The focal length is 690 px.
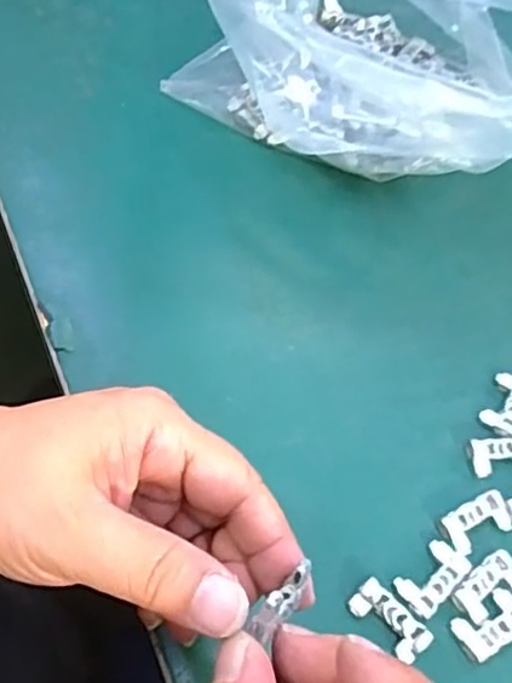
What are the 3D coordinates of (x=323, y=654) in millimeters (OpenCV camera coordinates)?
(16, 81, 186)

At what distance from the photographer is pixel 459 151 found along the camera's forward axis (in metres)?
0.334

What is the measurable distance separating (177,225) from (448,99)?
0.136 meters

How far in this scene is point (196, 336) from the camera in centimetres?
32.3

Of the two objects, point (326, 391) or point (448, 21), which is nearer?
point (326, 391)

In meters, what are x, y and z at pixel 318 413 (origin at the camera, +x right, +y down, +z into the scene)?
(0.026, 0.032, 0.319)

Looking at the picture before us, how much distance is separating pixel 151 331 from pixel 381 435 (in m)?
0.113

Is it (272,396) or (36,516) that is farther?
(272,396)

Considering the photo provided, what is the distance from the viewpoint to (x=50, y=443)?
0.197 m

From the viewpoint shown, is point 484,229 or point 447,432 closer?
point 447,432

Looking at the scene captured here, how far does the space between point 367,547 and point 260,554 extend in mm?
92

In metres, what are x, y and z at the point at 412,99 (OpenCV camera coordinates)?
(0.067, -0.108, 0.322)

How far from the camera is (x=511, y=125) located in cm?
31.8

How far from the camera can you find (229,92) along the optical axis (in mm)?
392

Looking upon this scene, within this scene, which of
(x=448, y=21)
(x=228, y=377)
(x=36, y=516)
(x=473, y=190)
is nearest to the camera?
(x=36, y=516)

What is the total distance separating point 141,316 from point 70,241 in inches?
2.18

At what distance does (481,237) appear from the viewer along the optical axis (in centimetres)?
39.1

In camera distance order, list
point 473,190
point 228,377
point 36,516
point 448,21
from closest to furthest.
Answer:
1. point 36,516
2. point 228,377
3. point 448,21
4. point 473,190

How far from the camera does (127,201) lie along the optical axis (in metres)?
0.354

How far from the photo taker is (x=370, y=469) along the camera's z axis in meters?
0.312

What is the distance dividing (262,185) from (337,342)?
98mm

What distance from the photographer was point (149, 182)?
364mm

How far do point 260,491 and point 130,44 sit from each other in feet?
1.015
